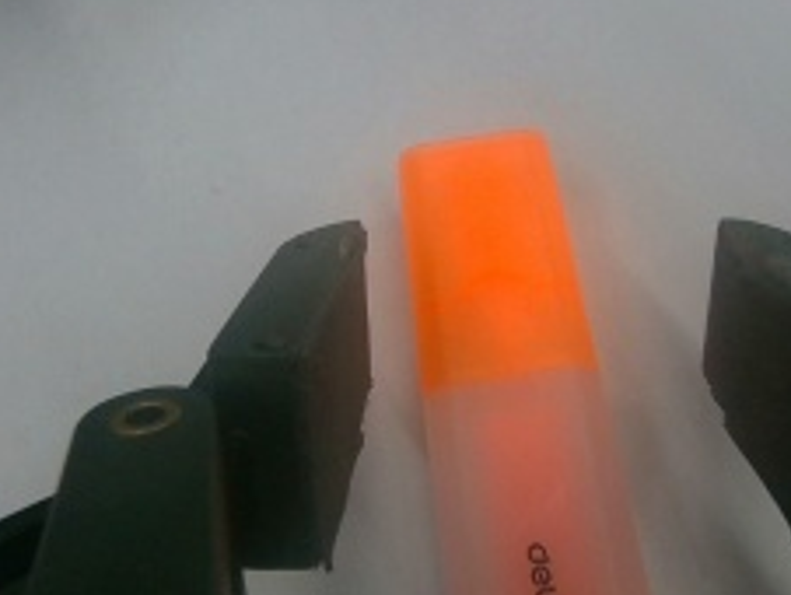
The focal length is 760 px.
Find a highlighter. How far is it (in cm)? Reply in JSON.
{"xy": [516, 393], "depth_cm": 9.9}
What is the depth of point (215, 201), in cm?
13.3
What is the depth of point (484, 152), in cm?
11.7
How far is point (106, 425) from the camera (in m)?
0.066
